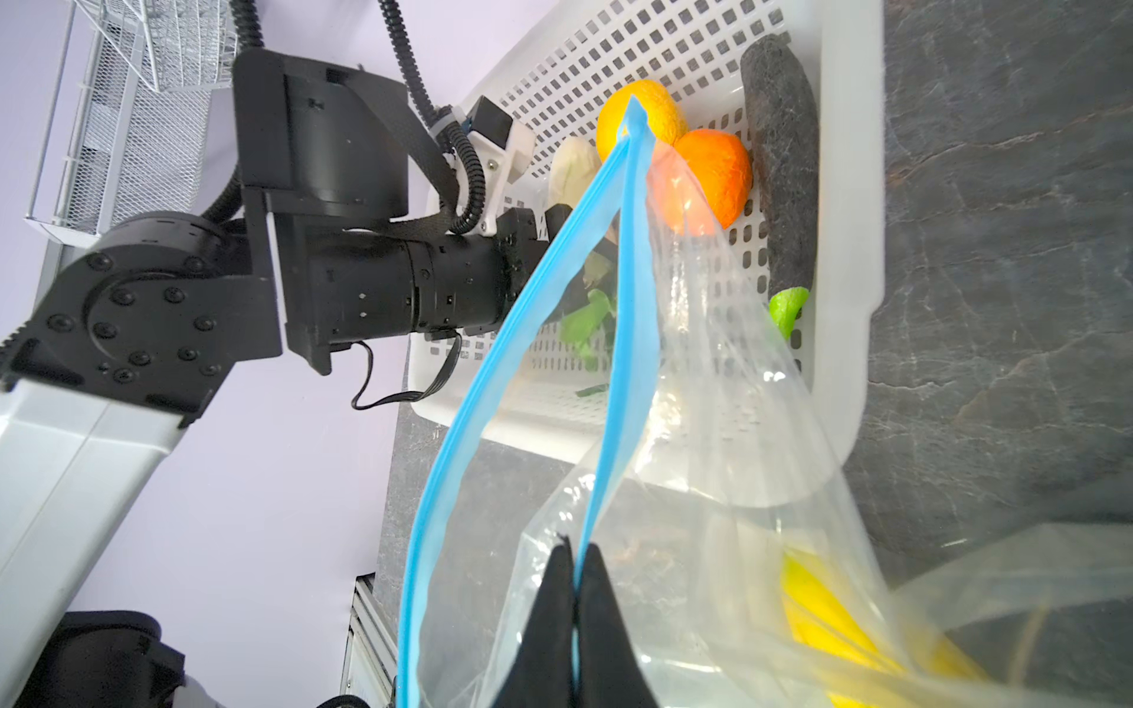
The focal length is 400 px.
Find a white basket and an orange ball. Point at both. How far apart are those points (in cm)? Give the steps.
White basket: pixel (595, 45), depth ≈ 27.4 cm
Orange ball: pixel (714, 153), depth ≈ 22.6 cm
Difference in the image plane ≈ 11.2 cm
Depth difference = 27.4 − 22.6 = 4.8 cm
Distance = √(difference in the image plane² + depth difference²) = √(11.2² + 4.8²) = 12.2 cm
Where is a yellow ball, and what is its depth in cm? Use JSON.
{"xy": [667, 121], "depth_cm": 25.2}
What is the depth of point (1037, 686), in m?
0.148
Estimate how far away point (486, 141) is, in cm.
26.1
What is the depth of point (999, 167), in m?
0.175
